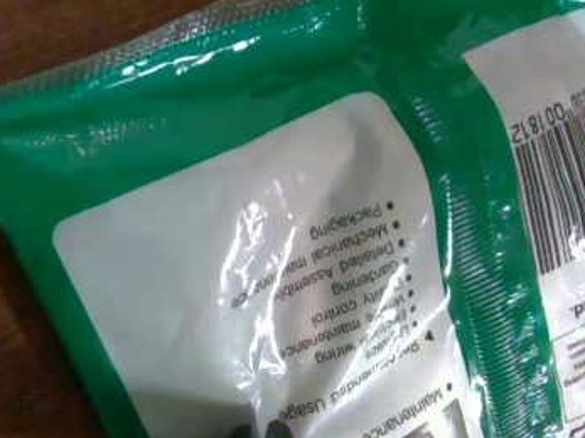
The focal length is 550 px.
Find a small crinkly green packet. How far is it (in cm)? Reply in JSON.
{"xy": [314, 192], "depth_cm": 9.2}
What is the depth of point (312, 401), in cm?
9.5
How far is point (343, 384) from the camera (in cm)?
9.7
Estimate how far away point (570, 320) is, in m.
0.115
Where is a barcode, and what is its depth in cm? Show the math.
Position in the image: (568, 181)
Edges: (562, 120), (581, 252)
Size in the image = sqrt((581 - 562)^2 + (252 - 120)^2) = 133 px
Physical size: about 2.7 cm
Depth = focal length * physical size / size in the image = 550 * 2.7 / 133 = 11.2 cm
